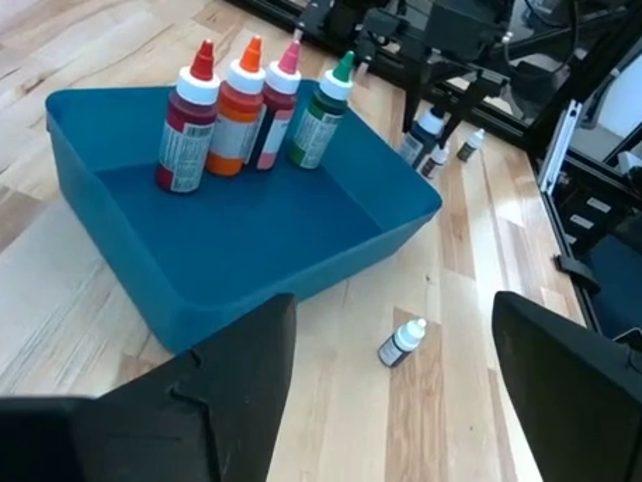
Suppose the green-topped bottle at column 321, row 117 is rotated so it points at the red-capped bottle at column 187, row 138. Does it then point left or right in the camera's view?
Left.
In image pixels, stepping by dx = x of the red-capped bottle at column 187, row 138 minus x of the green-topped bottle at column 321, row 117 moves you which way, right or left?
Left.
